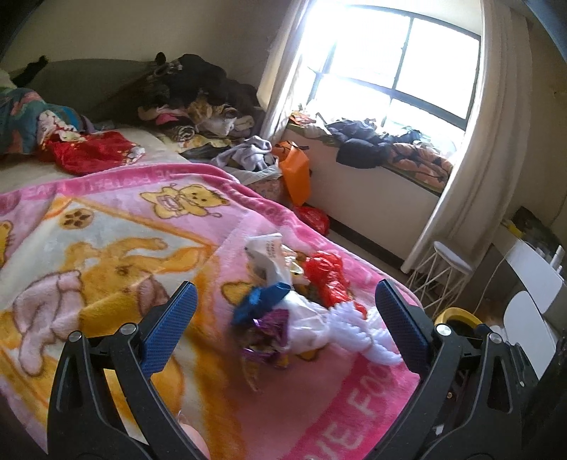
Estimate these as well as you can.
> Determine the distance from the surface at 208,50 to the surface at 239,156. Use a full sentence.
The real-world distance between the surface at 208,50 and the surface at 239,156 is approximately 1.54 m.
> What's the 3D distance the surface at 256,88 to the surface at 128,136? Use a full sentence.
distance from the surface at 256,88 to the surface at 128,136 is roughly 1.24 m
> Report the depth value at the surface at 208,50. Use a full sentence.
Seen from the camera, the surface at 208,50 lies at a depth of 1.70 m.
